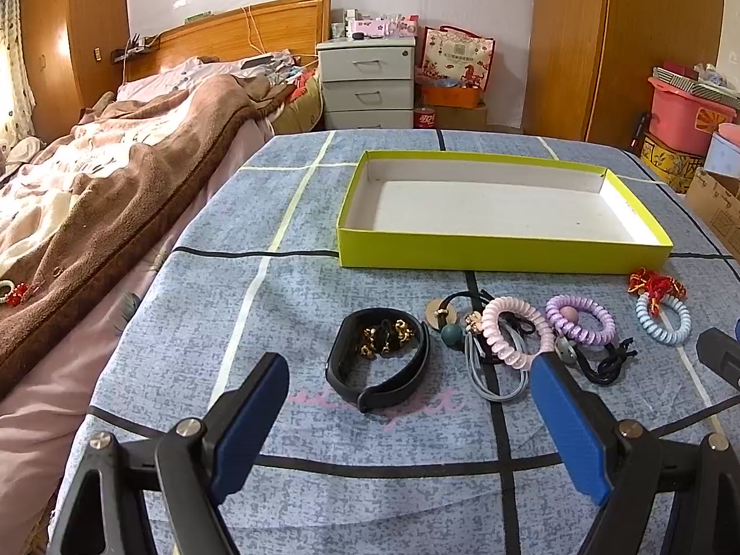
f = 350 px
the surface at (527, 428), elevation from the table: 0.0cm
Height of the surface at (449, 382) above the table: 0.0cm
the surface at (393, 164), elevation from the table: 1.6cm
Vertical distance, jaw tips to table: 5.4cm
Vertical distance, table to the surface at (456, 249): 2.0cm
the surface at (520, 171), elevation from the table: 1.5cm
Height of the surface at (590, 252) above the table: 2.2cm
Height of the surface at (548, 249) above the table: 2.4cm
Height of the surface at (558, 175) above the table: 1.6cm
